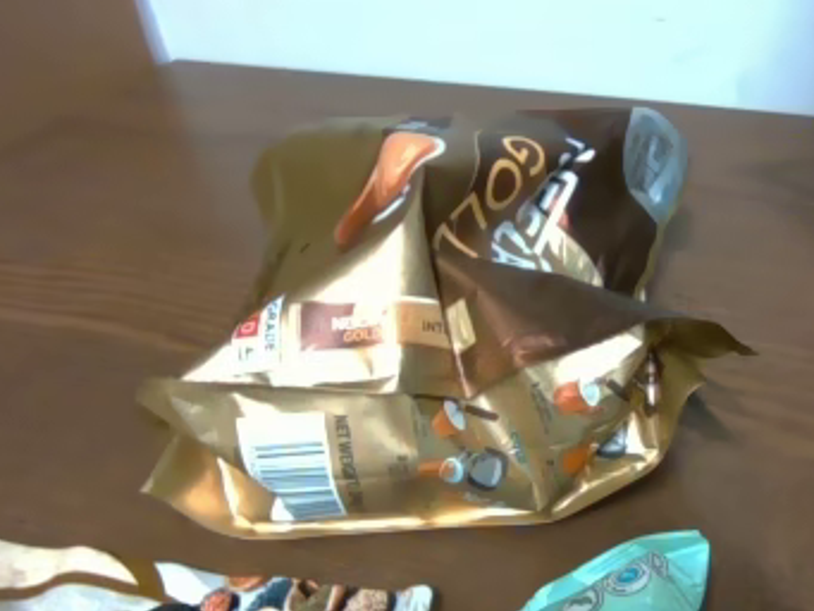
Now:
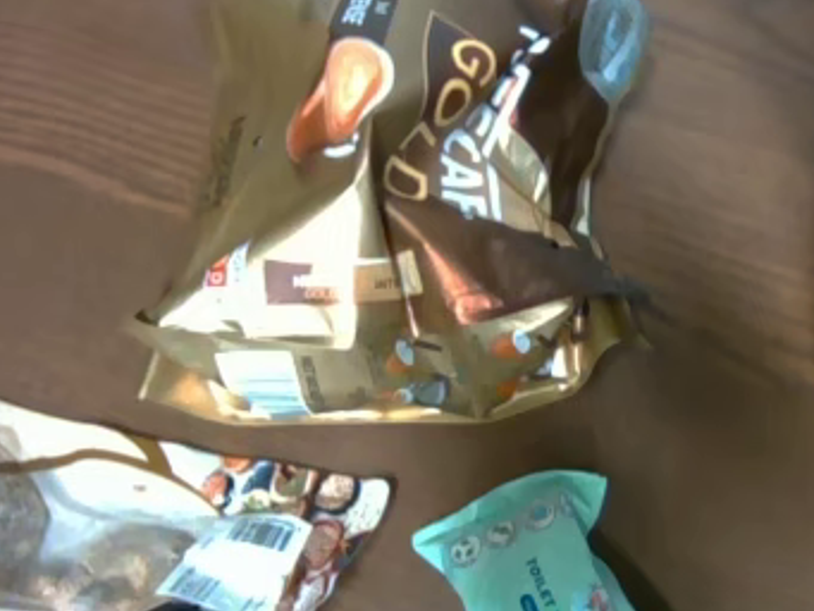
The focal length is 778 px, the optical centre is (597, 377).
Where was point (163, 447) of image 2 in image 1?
[158, 567]
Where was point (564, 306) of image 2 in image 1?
[636, 342]
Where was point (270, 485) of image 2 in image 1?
[284, 603]
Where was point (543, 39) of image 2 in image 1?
[588, 150]
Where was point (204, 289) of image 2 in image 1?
[232, 343]
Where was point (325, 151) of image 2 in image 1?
[374, 219]
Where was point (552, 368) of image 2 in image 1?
[626, 443]
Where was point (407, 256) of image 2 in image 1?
[458, 307]
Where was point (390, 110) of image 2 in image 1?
[442, 170]
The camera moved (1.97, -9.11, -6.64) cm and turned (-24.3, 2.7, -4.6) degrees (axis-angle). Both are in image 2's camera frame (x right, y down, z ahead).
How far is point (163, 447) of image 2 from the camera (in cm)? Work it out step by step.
Match in image 1: (158, 567)
Lens distortion: small
With the camera's turn undone = (158, 567) rotated by (24.3, -2.7, 4.6) degrees = (109, 194)
Parallax in y = 194 - 447 = -253 px
Pixels from centre = 194 - 377 = -183 px
Depth = (focal length * move down - pixels from centre * move ahead) / parallax = (778 * (-9.11) - (-183) * (-6.64)) / (-253) = (-7087.58 - 1215.12) / (-253) = -8302.7 / (-253) = 32.8 cm
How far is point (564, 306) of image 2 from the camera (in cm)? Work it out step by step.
Match in image 1: (636, 342)
Lens distortion: small
With the camera's turn undone = (636, 342) rotated by (24.3, -2.7, 4.6) degrees = (619, -14)
Parallax in y = -14 - 306 = -320 px
Pixels from centre = -14 - 377 = -391 px
Depth = (focal length * move down - pixels from centre * move ahead) / parallax = (778 * (-9.11) - (-391) * (-6.64)) / (-320) = (-7087.58 - 2596.24) / (-320) = -9683.82 / (-320) = 30.3 cm
